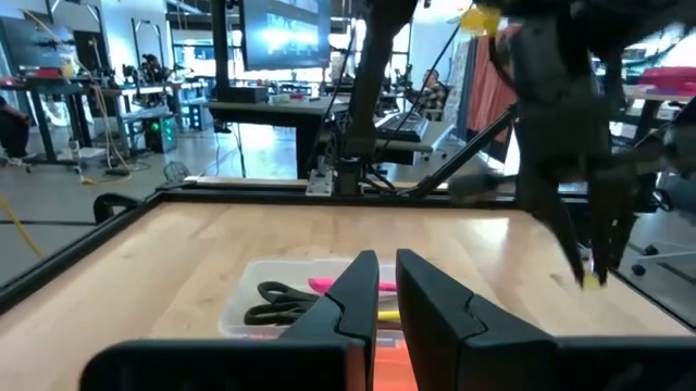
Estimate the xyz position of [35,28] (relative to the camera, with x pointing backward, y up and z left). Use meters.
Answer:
(-3.518, 1.723, 3.176)

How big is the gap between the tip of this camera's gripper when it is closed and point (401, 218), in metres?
0.563

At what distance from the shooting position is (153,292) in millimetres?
417

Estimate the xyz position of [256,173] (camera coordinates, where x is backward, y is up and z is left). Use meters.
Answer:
(-3.011, 0.226, 0.809)

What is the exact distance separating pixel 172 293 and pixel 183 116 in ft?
15.446

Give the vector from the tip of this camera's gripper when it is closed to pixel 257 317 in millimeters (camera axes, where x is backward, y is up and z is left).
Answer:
(-255, -104, 107)

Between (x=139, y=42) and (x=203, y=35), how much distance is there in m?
0.745

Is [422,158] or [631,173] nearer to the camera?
[631,173]

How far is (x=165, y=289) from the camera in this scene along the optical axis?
42.5 centimetres

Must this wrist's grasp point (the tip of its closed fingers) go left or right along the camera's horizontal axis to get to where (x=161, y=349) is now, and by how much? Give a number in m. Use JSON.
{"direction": "left", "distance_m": 0.029}

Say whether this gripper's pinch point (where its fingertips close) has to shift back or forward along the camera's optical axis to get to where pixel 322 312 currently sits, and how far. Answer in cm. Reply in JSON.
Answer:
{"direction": "back", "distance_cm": 4.3}

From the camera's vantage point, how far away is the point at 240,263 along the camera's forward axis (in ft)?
1.609

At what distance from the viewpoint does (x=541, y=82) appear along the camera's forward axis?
10.22 inches

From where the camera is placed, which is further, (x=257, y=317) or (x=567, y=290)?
(x=567, y=290)

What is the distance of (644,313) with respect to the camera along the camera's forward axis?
1.346 ft

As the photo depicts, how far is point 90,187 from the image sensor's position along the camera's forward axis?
3.268 meters

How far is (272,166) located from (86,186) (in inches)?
70.73

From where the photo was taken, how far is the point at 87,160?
367.1cm

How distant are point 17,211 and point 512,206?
3499mm

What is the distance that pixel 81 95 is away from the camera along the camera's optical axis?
3.640 metres

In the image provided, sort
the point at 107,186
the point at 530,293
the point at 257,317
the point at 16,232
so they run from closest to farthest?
the point at 257,317 < the point at 530,293 < the point at 16,232 < the point at 107,186

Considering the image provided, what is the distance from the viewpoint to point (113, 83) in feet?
12.415

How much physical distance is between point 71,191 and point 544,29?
394.0cm

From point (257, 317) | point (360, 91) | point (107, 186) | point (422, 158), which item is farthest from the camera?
point (107, 186)

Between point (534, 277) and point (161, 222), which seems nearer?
point (534, 277)

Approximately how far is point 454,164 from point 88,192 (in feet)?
11.634

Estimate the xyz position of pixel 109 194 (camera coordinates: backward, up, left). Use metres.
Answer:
(-0.629, 0.008, 0.435)
